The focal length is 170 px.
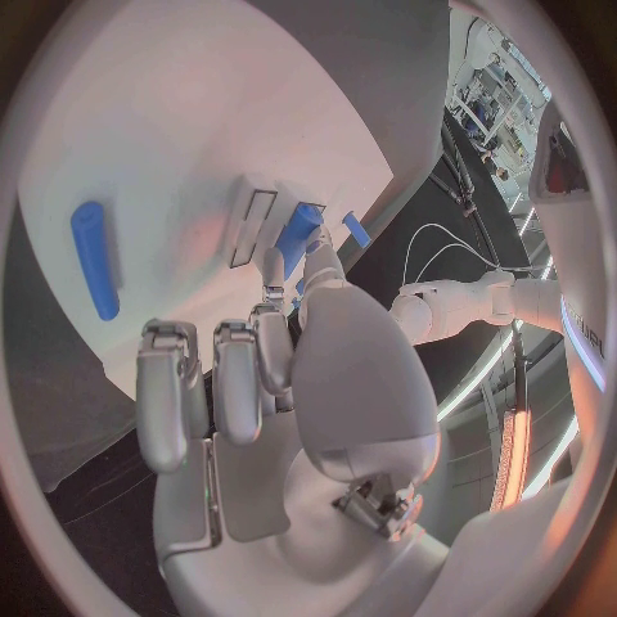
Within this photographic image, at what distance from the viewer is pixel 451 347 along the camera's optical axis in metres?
0.81

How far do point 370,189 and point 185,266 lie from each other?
24.5 centimetres

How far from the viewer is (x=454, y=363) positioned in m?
0.81

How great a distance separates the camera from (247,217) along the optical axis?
9.4 cm

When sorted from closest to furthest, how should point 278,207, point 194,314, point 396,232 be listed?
point 278,207, point 194,314, point 396,232

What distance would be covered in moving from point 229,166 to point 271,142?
2.6cm

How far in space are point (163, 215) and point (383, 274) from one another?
0.74 metres

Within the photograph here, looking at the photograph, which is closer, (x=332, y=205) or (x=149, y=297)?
(x=149, y=297)

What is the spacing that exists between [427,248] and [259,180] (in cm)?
71.3

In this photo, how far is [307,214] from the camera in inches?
4.43

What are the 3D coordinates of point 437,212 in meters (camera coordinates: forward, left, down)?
(0.510, -0.522, -0.294)

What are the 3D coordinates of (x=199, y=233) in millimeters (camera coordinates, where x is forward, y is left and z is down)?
(90, 61, -36)

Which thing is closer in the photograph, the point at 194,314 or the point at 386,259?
the point at 194,314

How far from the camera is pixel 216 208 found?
0.286 ft

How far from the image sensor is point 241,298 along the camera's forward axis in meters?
0.19

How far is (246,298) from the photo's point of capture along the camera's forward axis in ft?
0.64

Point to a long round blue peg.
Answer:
[93,255]

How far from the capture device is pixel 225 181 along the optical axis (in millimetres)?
78

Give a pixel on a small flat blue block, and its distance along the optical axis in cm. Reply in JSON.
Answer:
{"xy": [298, 234], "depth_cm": 11.8}
